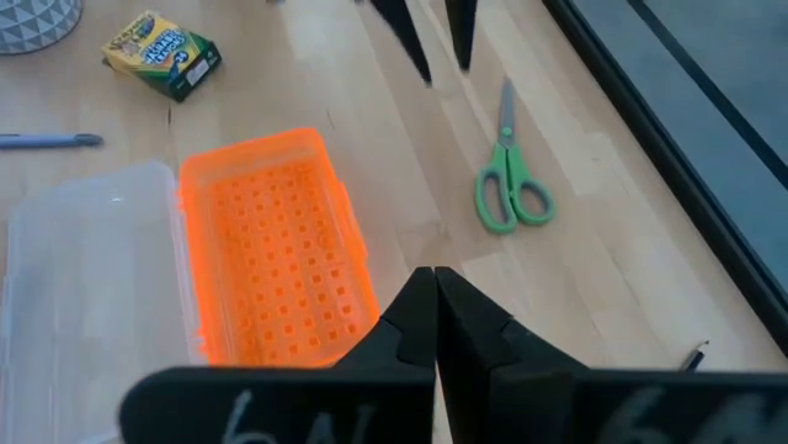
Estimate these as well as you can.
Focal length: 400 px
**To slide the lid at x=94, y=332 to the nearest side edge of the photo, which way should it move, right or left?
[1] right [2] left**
2

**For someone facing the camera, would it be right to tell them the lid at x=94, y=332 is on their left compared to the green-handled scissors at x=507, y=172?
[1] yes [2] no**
2

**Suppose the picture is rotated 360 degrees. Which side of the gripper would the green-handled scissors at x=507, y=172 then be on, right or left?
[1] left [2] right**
2

